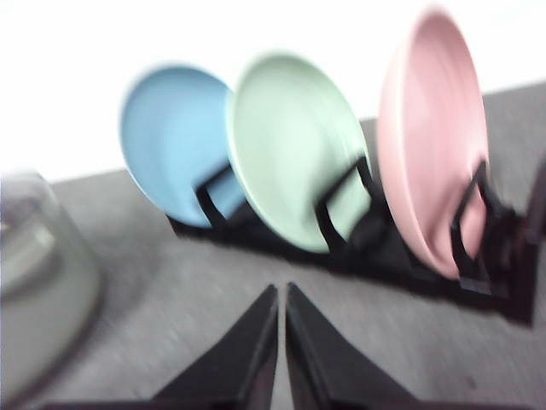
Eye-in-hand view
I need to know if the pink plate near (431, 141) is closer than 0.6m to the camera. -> Yes.
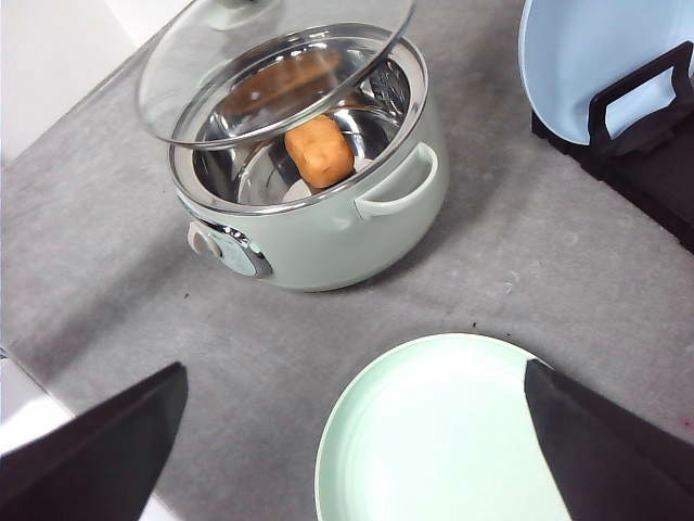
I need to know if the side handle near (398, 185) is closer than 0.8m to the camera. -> Yes.
